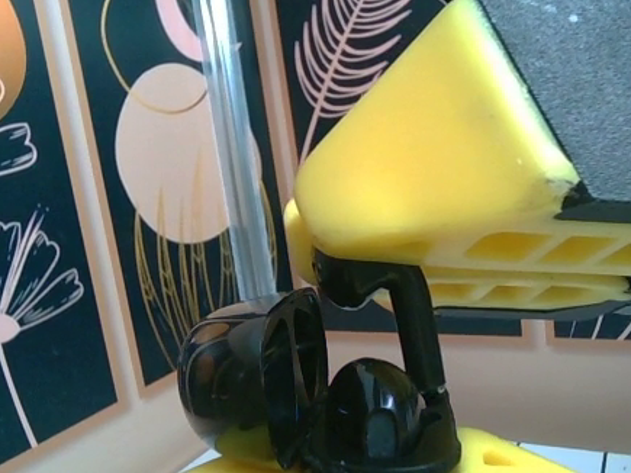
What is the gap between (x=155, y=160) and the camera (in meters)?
0.792

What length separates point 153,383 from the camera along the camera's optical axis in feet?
2.505

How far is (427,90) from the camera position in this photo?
3.13 inches

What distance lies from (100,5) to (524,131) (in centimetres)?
76.7

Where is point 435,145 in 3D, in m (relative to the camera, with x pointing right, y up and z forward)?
(0.017, 0.012, 0.078)

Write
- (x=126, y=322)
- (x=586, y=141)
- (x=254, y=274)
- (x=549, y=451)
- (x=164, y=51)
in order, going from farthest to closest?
1. (x=254, y=274)
2. (x=164, y=51)
3. (x=126, y=322)
4. (x=549, y=451)
5. (x=586, y=141)

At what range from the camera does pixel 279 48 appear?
0.842 metres

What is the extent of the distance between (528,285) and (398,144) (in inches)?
1.61

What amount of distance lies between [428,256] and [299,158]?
78.5 centimetres

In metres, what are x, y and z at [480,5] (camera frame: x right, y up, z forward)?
(0.023, 0.032, 0.079)

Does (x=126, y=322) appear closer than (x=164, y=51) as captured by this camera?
Yes

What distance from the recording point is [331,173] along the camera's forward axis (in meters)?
0.086

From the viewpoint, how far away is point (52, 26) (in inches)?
26.60

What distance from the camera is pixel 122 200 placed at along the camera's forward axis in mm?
742

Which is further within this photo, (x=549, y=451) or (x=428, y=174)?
(x=549, y=451)

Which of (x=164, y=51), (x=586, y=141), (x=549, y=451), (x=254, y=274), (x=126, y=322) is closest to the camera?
(x=586, y=141)

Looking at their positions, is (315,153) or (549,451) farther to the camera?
(549,451)

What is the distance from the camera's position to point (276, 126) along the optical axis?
871mm

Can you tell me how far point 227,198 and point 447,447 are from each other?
856 mm

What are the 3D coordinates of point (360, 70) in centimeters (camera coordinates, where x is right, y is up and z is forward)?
(6.2, 22.5, 78.3)

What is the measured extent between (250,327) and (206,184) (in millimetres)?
816

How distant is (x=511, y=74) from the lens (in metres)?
0.075
